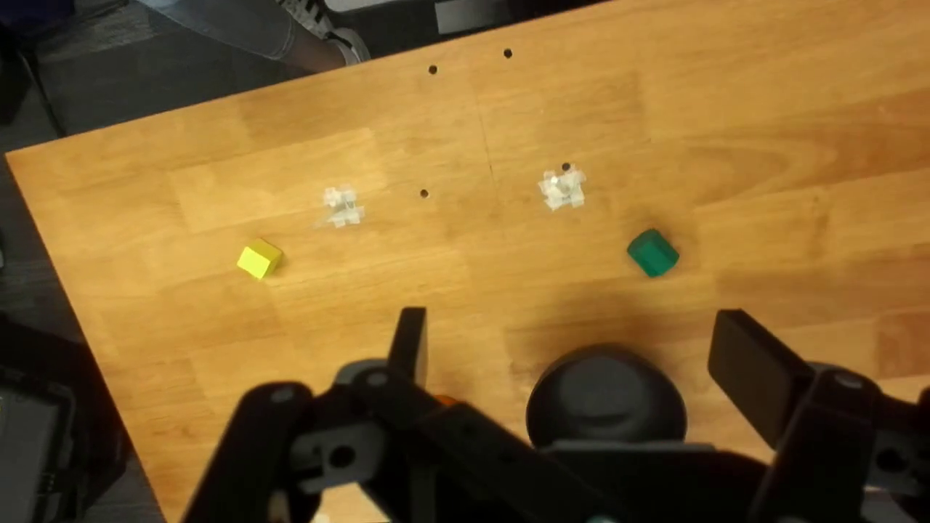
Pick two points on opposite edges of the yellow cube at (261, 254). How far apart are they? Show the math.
True size: about 4.1 cm
Endpoints: (250, 273), (269, 243)
Size in the image = sqrt((269 - 250)^2 + (273 - 243)^2) = 36 px
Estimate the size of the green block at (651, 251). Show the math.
True size: about 4.6 cm
Endpoints: (638, 236), (668, 270)
Size in the image = sqrt((668 - 638)^2 + (270 - 236)^2) = 45 px
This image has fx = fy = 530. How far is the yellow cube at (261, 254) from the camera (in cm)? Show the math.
Distance = focal length * true size / size in the image = 530 * 4.1 / 36 = 60.4 cm
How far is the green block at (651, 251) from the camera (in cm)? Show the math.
Distance = focal length * true size / size in the image = 530 * 4.6 / 45 = 54.2 cm
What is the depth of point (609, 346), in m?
0.602
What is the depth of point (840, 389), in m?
0.112
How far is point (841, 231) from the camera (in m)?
0.546
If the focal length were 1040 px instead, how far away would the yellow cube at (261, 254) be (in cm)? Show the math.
Distance = focal length * true size / size in the image = 1040 * 4.1 / 36 = 118.4 cm
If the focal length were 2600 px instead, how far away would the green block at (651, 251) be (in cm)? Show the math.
Distance = focal length * true size / size in the image = 2600 * 4.6 / 45 = 265.8 cm
